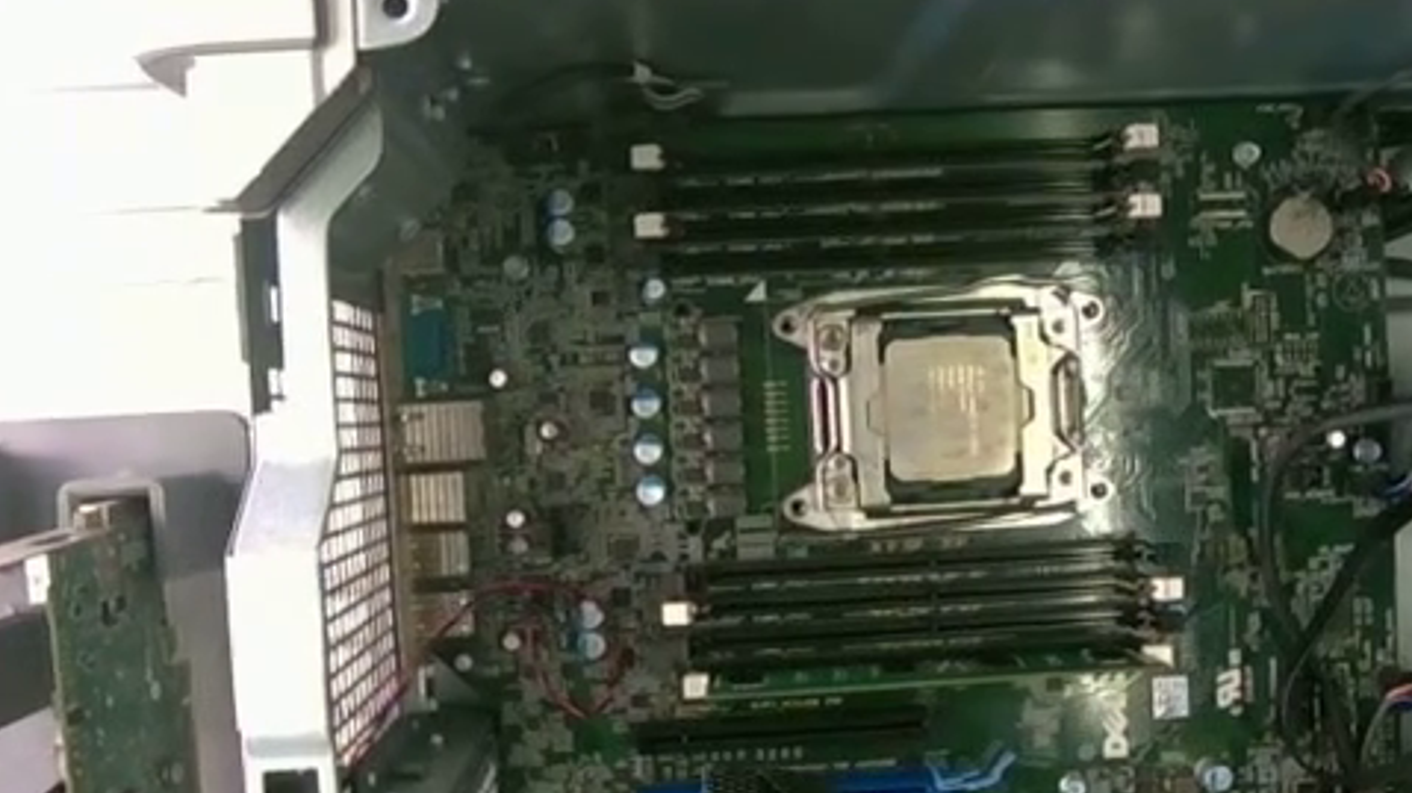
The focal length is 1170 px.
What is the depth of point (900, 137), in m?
0.353
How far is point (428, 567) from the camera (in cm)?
33.7
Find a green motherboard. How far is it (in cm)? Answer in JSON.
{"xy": [826, 443], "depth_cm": 35.4}
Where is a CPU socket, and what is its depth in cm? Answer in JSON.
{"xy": [944, 390], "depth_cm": 35.1}
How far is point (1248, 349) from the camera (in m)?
0.361
